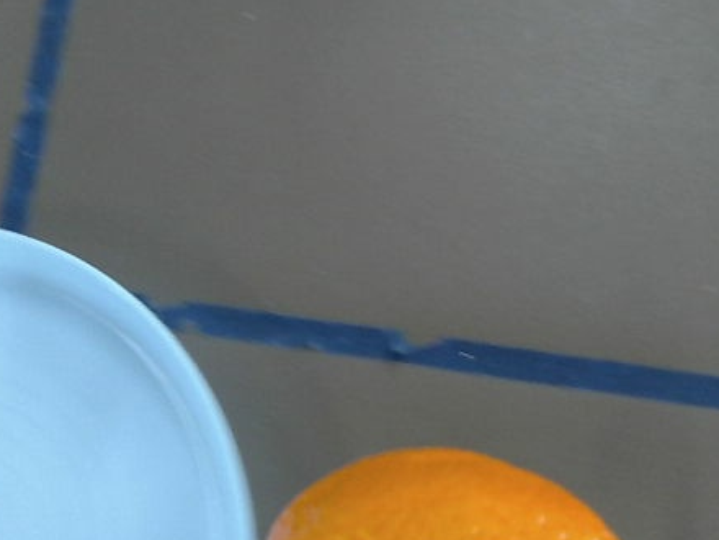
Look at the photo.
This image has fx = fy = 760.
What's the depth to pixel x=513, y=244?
242 millimeters

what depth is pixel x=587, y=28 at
253 millimeters

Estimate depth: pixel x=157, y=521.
234 millimeters

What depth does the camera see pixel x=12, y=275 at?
242 millimeters

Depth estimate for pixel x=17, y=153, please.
252 millimeters

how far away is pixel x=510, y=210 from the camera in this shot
243 millimeters

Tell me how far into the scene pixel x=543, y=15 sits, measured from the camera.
254 millimeters

